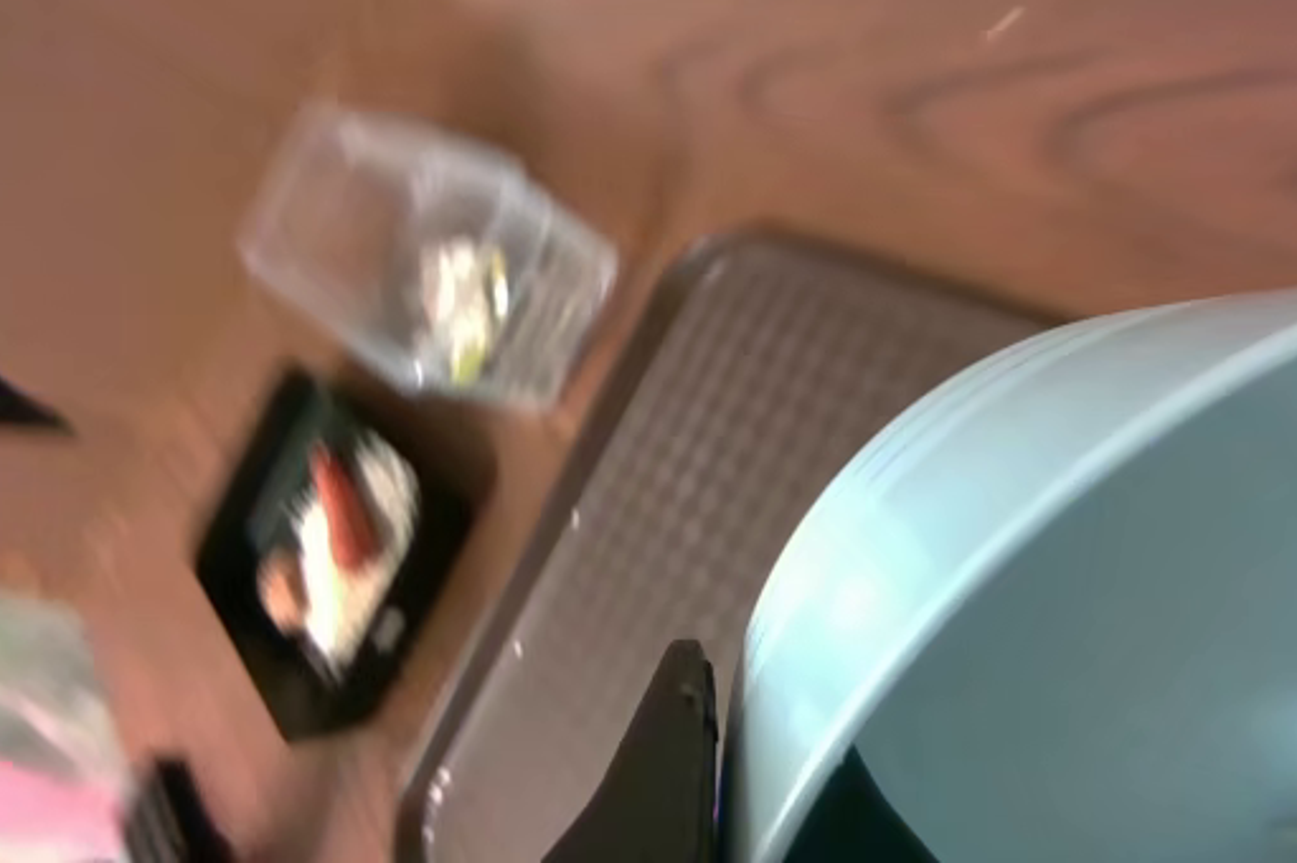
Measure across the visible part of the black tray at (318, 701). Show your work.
Actual span ≈ 19.5 cm
Edge pixels: (257, 689), (387, 427)
Span in the image = √((387 − 257)² + (689 − 427)²) = 292 px
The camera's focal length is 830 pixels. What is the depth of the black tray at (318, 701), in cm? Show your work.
Distance from the camera = focal length × actual span / span in the image = 830 × 19.5 / 292 = 55.4 cm
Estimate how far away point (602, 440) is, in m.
0.47
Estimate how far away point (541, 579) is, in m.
0.47
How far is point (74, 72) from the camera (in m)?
0.73
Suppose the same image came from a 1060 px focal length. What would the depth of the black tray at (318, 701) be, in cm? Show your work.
Distance from the camera = focal length × actual span / span in the image = 1060 × 19.5 / 292 = 70.8 cm
